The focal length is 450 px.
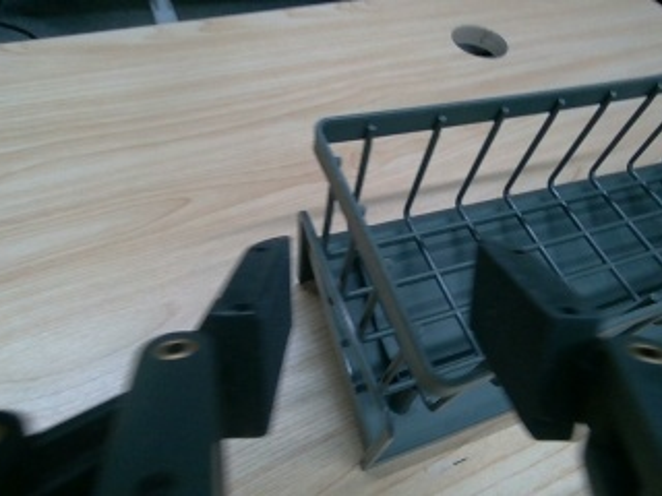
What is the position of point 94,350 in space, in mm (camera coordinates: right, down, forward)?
(-104, 45, 198)

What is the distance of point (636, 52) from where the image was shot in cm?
40.4

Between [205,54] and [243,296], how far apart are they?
0.982 feet

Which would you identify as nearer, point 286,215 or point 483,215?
point 483,215

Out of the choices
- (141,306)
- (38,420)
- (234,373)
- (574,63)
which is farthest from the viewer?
(574,63)

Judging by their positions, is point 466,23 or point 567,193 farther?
point 466,23

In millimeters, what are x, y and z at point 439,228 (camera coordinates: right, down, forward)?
(53, -10, 219)

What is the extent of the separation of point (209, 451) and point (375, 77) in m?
0.326

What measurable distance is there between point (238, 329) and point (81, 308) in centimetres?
16.8

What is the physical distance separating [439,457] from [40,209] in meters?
0.232

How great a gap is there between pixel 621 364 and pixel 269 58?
12.80 inches

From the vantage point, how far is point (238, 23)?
0.355m

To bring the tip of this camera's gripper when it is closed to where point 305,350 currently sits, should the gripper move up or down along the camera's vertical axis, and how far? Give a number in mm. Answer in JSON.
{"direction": "down", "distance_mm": 40}

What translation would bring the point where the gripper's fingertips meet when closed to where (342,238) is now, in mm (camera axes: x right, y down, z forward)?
(-6, -12, 104)

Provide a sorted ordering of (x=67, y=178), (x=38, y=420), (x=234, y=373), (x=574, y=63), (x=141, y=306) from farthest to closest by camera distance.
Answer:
(x=574, y=63)
(x=67, y=178)
(x=141, y=306)
(x=38, y=420)
(x=234, y=373)

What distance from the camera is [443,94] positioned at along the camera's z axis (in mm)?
334

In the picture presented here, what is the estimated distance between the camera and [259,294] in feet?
0.260

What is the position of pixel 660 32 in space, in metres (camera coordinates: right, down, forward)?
(0.324, -0.212, 0.431)

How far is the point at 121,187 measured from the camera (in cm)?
25.1

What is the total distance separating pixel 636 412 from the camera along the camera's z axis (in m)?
0.055

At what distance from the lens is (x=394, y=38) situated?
37.0 cm

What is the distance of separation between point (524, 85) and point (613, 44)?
5.23 inches

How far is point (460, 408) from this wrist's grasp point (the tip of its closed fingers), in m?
0.105

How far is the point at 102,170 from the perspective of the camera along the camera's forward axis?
0.840 ft

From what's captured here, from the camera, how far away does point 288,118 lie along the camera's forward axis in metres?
0.299

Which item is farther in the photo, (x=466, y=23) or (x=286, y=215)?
(x=466, y=23)

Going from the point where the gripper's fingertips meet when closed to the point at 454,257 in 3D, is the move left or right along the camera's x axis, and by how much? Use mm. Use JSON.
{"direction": "right", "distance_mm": 48}
